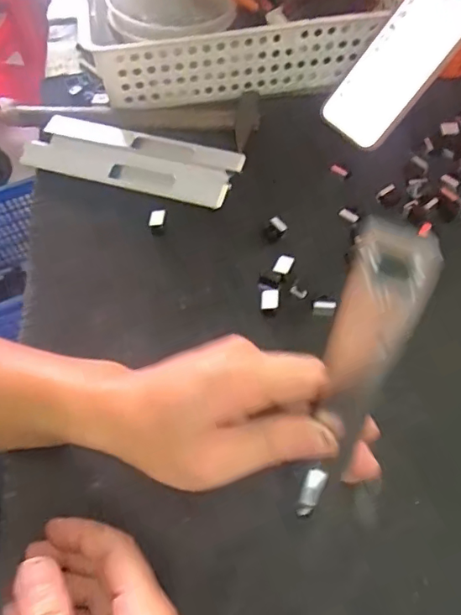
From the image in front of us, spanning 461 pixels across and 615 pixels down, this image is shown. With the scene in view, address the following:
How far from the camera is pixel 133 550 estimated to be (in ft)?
0.913

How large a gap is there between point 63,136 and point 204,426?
0.364 metres

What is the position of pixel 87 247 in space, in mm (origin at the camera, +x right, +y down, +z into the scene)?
(-128, -54, 449)

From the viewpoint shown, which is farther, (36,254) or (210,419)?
(36,254)

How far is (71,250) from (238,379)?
0.257 meters

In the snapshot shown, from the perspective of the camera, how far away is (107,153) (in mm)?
481

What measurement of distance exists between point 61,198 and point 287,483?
0.328 metres

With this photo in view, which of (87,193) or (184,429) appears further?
(87,193)

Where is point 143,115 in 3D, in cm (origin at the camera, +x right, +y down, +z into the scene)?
(-9.4, -20.7, 53.3)

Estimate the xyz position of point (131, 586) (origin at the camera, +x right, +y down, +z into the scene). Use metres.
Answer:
(-0.050, 0.142, 0.265)

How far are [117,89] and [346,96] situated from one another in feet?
0.783

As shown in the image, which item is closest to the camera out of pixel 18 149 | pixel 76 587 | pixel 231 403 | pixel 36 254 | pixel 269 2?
pixel 231 403

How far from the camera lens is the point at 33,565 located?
0.823 feet

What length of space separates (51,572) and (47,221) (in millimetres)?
305

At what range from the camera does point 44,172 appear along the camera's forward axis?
48.5cm

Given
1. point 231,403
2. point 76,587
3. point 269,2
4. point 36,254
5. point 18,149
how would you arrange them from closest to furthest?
1. point 231,403
2. point 76,587
3. point 36,254
4. point 269,2
5. point 18,149

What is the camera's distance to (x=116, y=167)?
0.475m

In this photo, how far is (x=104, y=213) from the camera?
1.502ft

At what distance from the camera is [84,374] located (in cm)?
31.5

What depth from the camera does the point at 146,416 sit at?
0.891ft

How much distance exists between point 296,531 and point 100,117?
0.427 meters

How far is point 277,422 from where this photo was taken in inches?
10.24

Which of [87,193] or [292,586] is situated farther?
[87,193]
